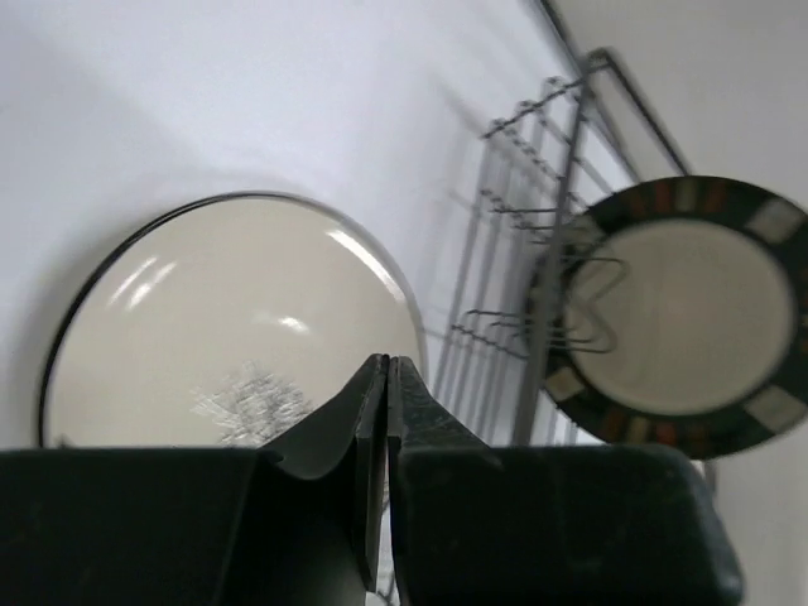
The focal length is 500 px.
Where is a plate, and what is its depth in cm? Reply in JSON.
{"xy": [236, 312], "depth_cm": 26.5}
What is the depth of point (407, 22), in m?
0.353
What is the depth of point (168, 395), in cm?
24.0
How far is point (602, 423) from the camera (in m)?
0.378
